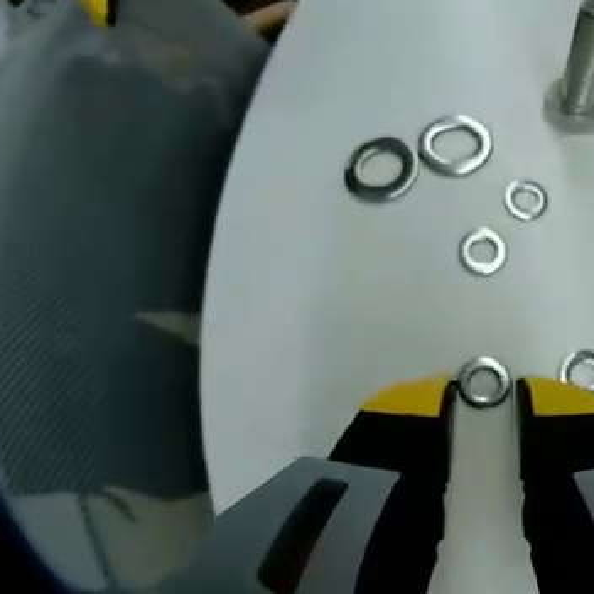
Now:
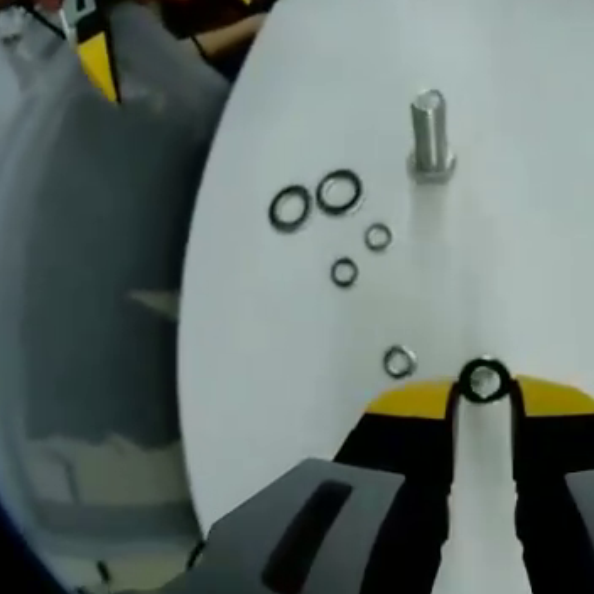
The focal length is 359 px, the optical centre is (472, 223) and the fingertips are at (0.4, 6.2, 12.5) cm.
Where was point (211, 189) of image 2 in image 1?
[242, 168]
